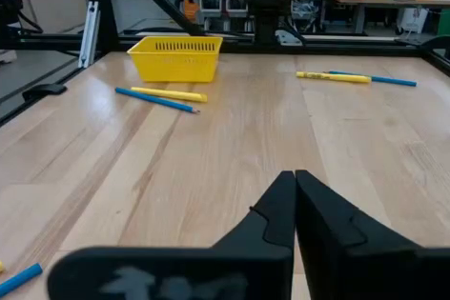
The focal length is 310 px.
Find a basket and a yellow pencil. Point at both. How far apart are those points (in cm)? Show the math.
Basket: at (173, 58), depth: about 51.8 cm
Yellow pencil: at (194, 96), depth: about 47.9 cm
Offset in the image plane: about 8.3 cm
Depth offset = 51.8 - 47.9 = 3.9 cm
Straight-line distance = sqrt(offset in the image plane^2 + depth offset^2) = sqrt(8.3^2 + 3.9^2) = 9.2 cm
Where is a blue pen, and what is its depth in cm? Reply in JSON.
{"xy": [126, 91], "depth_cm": 49.8}
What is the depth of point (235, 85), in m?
0.548
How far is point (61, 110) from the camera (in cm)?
44.6
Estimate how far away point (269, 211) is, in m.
0.072
